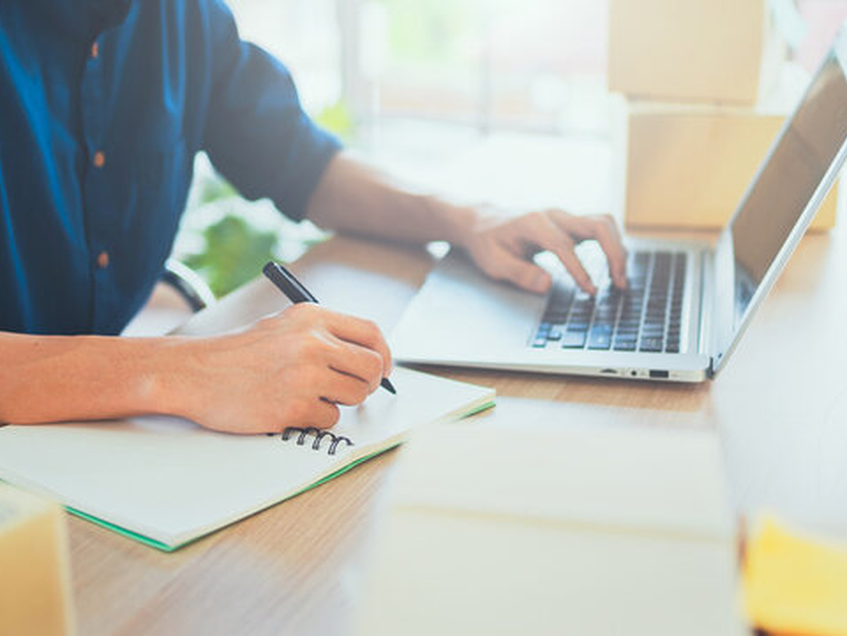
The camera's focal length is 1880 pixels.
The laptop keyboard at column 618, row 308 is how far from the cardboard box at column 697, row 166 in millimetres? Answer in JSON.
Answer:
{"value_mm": 231}
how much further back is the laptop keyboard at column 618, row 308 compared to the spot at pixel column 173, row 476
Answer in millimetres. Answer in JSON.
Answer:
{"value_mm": 259}
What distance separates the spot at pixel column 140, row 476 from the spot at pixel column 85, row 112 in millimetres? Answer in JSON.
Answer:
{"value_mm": 406}
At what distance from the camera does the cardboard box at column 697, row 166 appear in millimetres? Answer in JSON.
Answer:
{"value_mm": 1439}
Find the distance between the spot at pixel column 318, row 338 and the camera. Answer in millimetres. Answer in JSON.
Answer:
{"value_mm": 1058}
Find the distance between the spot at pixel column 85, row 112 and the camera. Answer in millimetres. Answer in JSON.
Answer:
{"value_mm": 1317}
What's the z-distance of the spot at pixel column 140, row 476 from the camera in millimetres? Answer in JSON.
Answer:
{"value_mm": 992}
